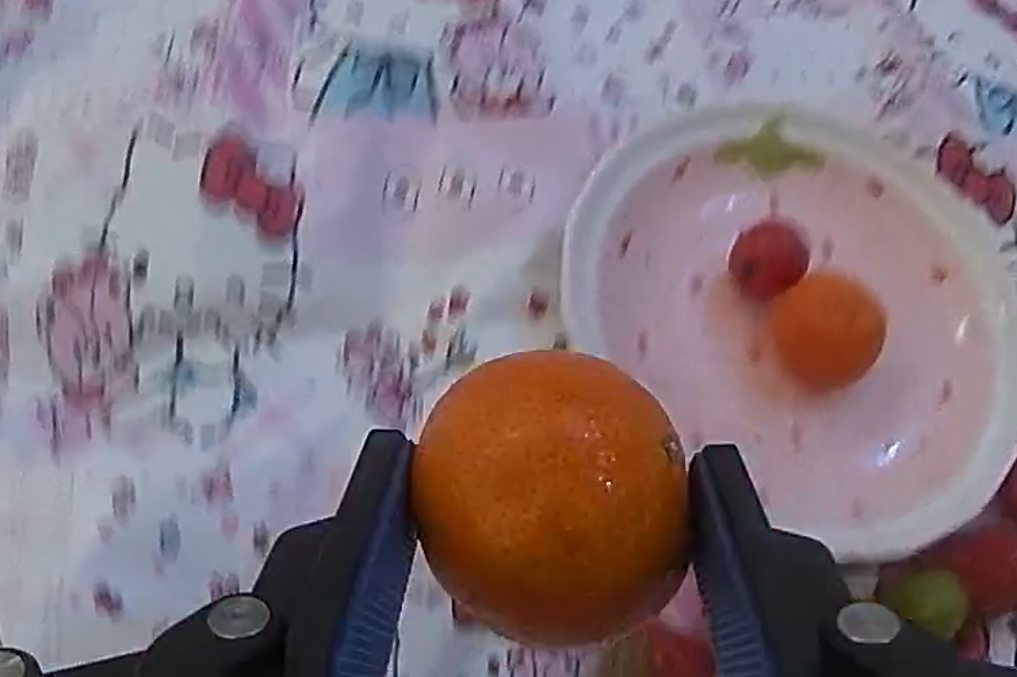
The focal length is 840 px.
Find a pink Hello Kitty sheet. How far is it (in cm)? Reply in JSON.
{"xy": [240, 149], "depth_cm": 29.9}
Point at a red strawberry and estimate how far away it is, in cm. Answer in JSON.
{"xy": [991, 558], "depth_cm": 25.1}
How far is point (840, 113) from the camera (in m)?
0.372
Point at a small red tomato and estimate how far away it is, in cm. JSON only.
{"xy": [765, 259], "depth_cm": 31.2}
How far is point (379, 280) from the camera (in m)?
0.303
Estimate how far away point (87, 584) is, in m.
0.197
